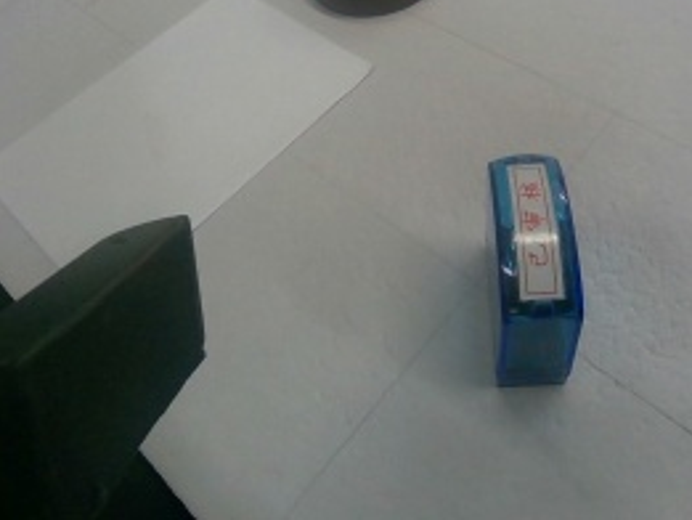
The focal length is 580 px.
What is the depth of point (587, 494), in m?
0.160
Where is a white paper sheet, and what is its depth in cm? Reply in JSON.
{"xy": [160, 141], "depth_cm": 24.8}
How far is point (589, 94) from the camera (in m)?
0.236
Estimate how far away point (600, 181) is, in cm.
21.3
